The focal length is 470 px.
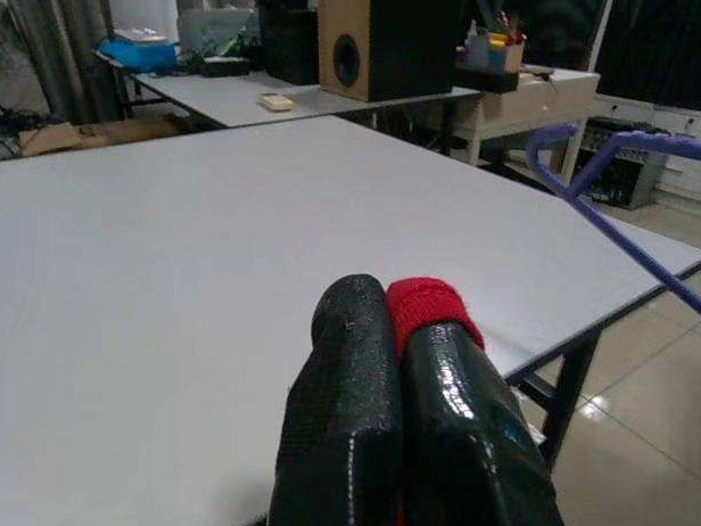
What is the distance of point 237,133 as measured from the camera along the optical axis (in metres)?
0.812

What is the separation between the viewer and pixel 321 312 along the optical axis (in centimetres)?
8.1

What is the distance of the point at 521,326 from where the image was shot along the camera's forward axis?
348 mm

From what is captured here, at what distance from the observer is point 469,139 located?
1175mm

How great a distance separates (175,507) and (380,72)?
36.29 inches

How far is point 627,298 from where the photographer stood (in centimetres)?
38.0

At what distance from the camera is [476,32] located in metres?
1.232

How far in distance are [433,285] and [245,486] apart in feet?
0.644

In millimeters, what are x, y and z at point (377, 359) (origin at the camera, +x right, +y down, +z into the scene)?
(4, 14, 65)

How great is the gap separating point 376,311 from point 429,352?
11mm

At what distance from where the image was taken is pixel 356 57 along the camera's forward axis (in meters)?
0.979

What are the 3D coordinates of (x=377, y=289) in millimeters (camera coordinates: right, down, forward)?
(5, 5, 81)

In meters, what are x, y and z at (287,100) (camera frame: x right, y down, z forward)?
(-0.127, -0.326, 0.930)

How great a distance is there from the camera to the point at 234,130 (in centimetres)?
82.1

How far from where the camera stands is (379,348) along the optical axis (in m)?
0.067
